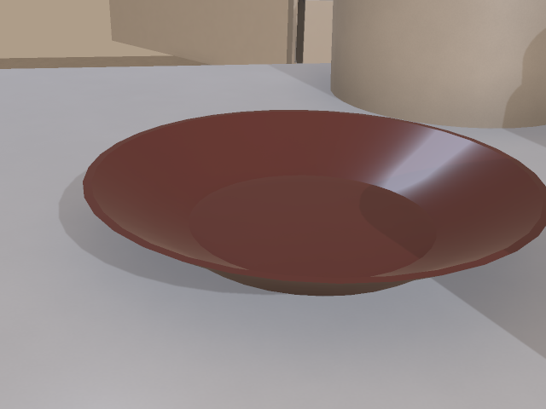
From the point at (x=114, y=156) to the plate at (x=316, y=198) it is 8 centimetres.
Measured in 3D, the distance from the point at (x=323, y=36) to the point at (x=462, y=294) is 99 centimetres.
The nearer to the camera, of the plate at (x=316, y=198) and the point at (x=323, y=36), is the plate at (x=316, y=198).
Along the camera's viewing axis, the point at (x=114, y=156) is 26 centimetres out.
